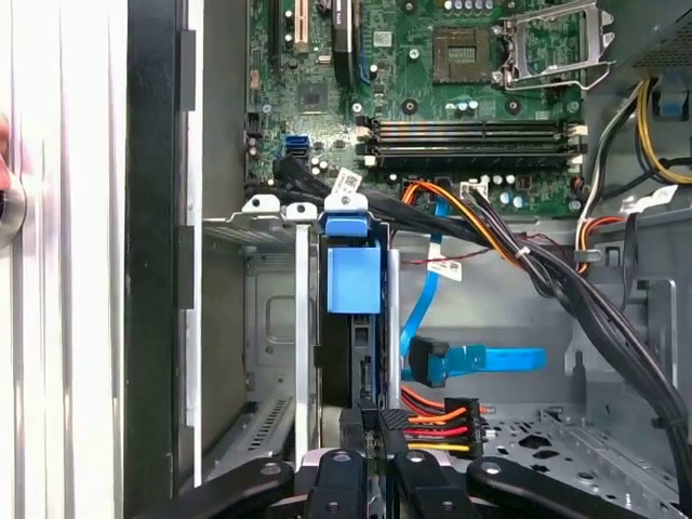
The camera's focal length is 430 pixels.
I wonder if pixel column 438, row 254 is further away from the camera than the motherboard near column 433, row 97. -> No
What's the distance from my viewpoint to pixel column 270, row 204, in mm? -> 174 mm from the camera.
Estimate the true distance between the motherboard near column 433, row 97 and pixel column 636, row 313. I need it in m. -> My estimate is 0.219 m.
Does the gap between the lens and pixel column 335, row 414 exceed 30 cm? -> No
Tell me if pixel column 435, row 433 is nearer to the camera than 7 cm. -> No
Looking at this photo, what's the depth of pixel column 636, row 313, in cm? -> The camera is 31.3 cm from pixel column 636, row 313.
